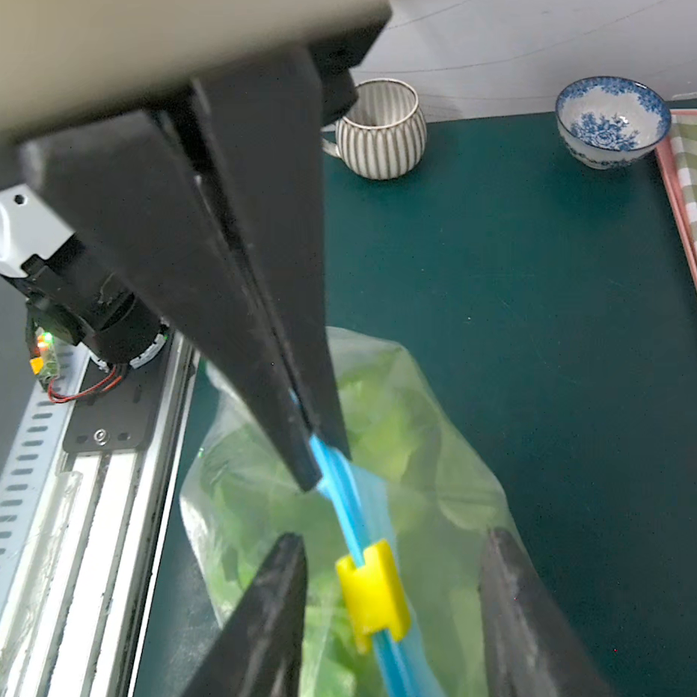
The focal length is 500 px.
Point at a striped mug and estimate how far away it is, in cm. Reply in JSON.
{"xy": [378, 146], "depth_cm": 55.5}
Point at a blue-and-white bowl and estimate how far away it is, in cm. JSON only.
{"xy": [613, 118], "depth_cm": 59.0}
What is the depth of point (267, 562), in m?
0.086
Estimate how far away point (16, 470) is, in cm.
42.3
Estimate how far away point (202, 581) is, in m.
0.374
